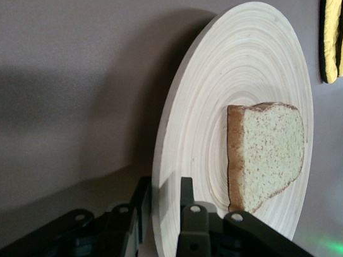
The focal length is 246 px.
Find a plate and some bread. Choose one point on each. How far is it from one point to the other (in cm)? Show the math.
Plate: at (249, 55), depth ~ 25.7 cm
Bread: at (271, 153), depth ~ 28.4 cm
Gap in the image plane ~ 11.2 cm
Depth gap = 28.4 - 25.7 = 2.7 cm
Total distance = sqrt(gap in the image plane**2 + depth gap**2) = sqrt(11.2**2 + 2.7**2) = 11.5 cm
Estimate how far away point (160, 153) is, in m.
0.149
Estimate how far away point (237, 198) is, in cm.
25.1
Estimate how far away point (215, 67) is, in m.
0.212
